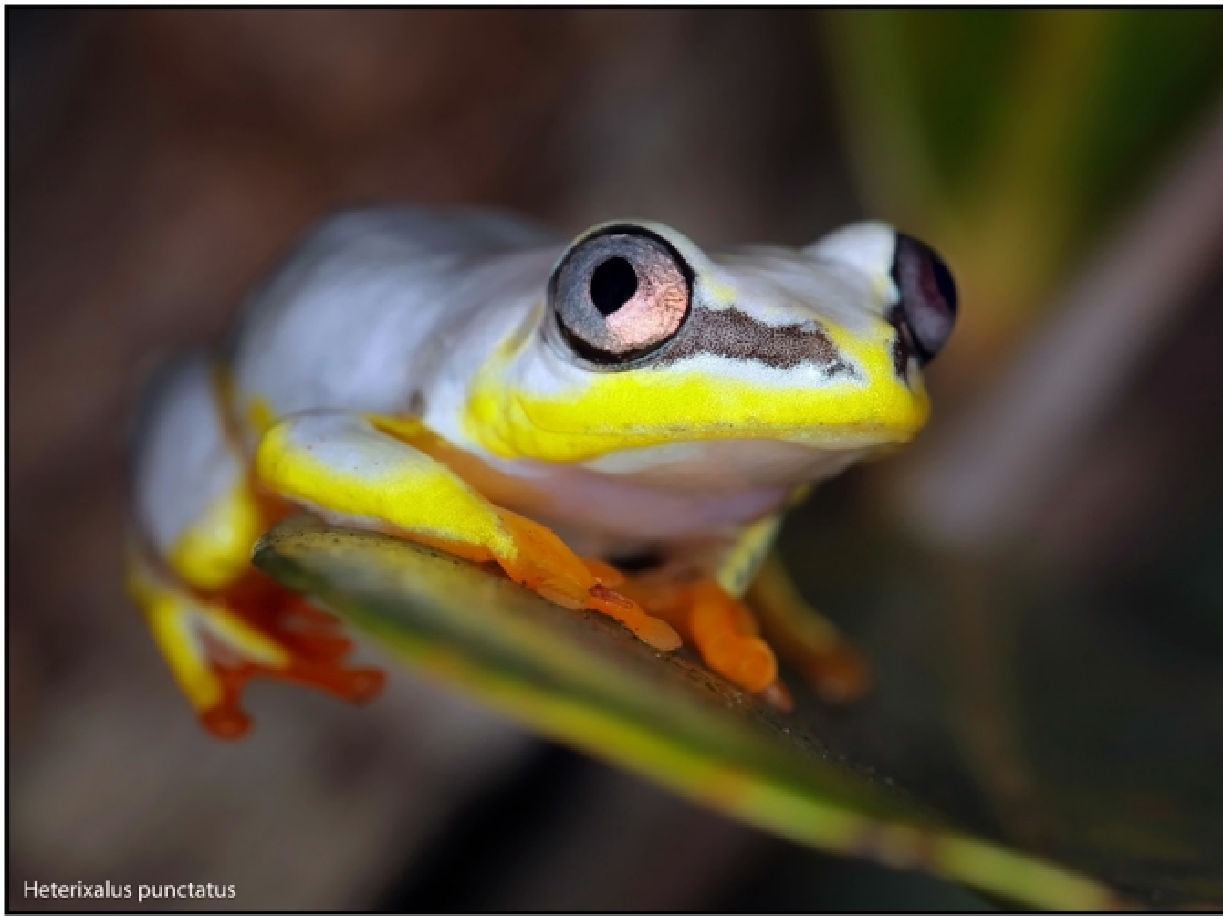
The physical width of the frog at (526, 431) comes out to 1.1 centimeters.
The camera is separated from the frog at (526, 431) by 4.8 centimeters.
